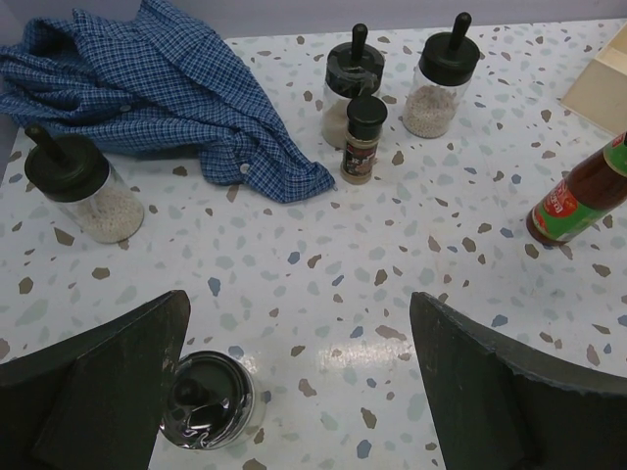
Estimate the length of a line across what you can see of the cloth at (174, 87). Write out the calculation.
Physical size ~ 16.3 cm
Edges: (156, 150), (195, 20)
Size in pixels = sqrt((195 - 156)**2 + (150 - 20)**2) = 136 px
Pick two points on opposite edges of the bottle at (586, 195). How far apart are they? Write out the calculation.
Physical size ~ 5.0 cm
Edges: (570, 173), (601, 216)
Size in pixels = sqrt((601 - 570)**2 + (216 - 173)**2) = 53 px
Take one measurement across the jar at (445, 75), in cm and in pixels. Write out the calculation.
Physical size ~ 6.0 cm
Edges: (419, 65), (468, 84)
Size in pixels = sqrt((468 - 419)**2 + (84 - 65)**2) = 53 px
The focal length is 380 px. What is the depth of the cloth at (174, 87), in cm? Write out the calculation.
Depth = focal length * physical size / size in pixels = 380 * 16.3 / 136 = 45.5 cm
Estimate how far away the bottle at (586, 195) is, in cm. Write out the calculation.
Depth = focal length * physical size / size in pixels = 380 * 5.0 / 53 = 35.8 cm
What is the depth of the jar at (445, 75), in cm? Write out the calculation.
Depth = focal length * physical size / size in pixels = 380 * 6.0 / 53 = 43.0 cm
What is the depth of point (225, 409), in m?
0.247
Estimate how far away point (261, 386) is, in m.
0.358
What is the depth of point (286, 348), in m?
0.374
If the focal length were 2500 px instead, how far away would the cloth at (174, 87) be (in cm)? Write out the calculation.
Depth = focal length * physical size / size in pixels = 2500 * 16.3 / 136 = 299.6 cm
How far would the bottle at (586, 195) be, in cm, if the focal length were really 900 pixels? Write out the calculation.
Depth = focal length * physical size / size in pixels = 900 * 5.0 / 53 = 84.9 cm
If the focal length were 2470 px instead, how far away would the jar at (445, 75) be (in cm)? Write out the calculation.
Depth = focal length * physical size / size in pixels = 2470 * 6.0 / 53 = 279.6 cm
